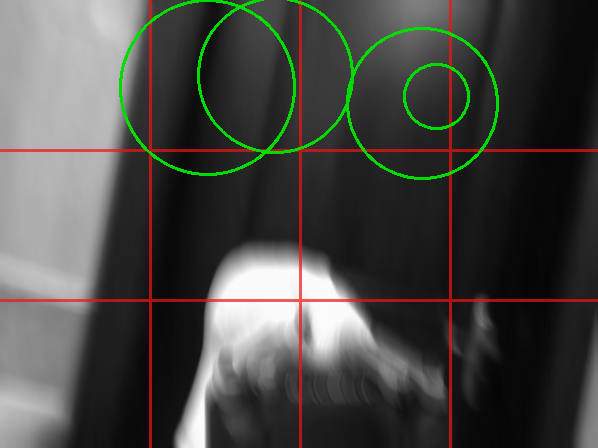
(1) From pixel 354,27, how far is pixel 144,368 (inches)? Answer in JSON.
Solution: {"result_in": 24.6}
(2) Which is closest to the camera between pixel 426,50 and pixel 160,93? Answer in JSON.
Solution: {"result": "pixel 160,93"}
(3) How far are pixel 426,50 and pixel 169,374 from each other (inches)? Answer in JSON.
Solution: {"result_in": 27.3}
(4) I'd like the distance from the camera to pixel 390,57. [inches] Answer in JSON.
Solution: {"result_in": 24.6}
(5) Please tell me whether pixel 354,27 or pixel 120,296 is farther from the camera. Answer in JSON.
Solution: {"result": "pixel 354,27"}
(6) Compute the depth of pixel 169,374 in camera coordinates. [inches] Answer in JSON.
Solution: {"result_in": 21.8}
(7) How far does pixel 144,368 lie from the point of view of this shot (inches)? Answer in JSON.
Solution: {"result_in": 20.2}
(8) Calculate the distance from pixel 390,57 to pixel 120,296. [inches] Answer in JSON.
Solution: {"result_in": 23.7}
